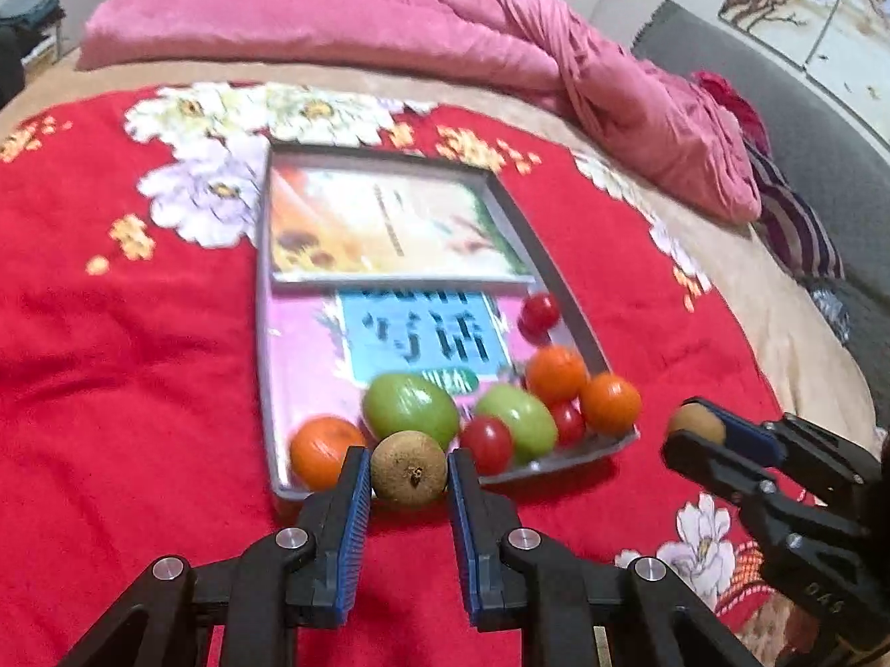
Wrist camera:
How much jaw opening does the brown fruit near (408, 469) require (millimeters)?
21 mm
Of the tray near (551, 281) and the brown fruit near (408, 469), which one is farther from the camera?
the tray
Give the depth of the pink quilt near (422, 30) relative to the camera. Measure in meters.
0.568 m
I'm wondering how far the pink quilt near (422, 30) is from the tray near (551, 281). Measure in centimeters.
58.0 cm
